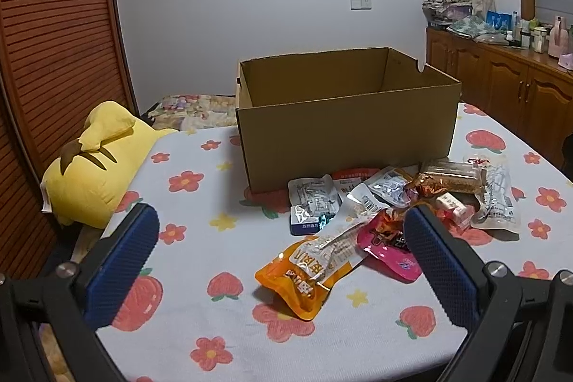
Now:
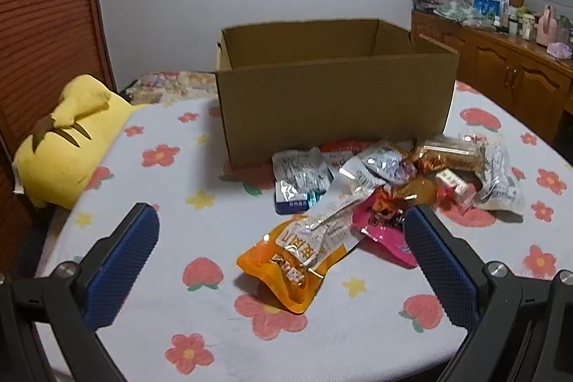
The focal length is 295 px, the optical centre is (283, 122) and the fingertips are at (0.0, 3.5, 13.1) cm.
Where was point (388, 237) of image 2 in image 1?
[389, 255]
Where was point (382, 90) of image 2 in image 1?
[388, 121]
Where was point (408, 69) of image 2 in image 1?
[412, 100]
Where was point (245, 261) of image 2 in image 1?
[262, 276]
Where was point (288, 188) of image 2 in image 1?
[301, 212]
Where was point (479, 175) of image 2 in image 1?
[478, 197]
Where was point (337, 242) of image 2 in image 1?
[343, 259]
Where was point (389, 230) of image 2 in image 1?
[390, 249]
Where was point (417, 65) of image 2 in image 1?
[421, 97]
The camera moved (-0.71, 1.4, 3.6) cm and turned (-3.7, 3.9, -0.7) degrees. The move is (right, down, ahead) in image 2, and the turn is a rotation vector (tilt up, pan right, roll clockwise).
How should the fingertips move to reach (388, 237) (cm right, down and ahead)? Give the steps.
In image 1: (389, 255)
Lens distortion: too large to triangulate
Estimated depth ≈ 23.1 cm
Right of the camera ≈ 9.2 cm
Down from the camera ≈ 10.0 cm
From the fingertips = (right, down, depth) - fingertips = (9.2, 10.0, 23.1) - (0.0, 3.5, 13.1) = (9.2, 6.5, 10.0) cm
Between the fingers? no
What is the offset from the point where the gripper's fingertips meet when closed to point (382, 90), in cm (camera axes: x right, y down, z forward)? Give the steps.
In image 1: (388, 121)
Lens distortion: small
Without the rotation = (388, 121) rotated by (3.7, -3.9, 0.7) degrees = (366, 103)
Parallax in x = 366 - 382 = -16 px
Pixels from centre = 366 - 283 = 83 px
Depth = (focal length × move right - pixels from centre × move ahead) / parallax = (295 × (-0.71) - 83 × 3.6) / (-16) = (-209.45 - 298.8) / (-16) = -508.25 / (-16) = 31.8 cm
Right of the camera ≈ 11.2 cm
Down from the camera ≈ -3.6 cm
From the fingertips = (right, down, depth) - fingertips = (11.2, -3.6, 31.8) - (0.0, 3.5, 13.1) = (11.2, -7.1, 18.7) cm
Between the fingers? no
